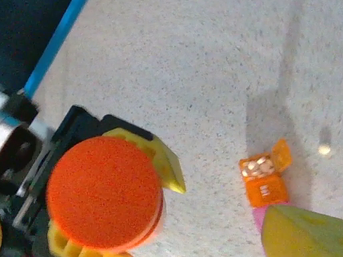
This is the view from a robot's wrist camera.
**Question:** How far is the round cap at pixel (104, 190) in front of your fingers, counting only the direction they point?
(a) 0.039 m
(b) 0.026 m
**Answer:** a

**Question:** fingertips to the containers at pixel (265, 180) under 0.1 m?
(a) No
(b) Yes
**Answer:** a

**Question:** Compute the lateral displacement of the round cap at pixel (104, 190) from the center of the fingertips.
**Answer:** 0.011 m to the left

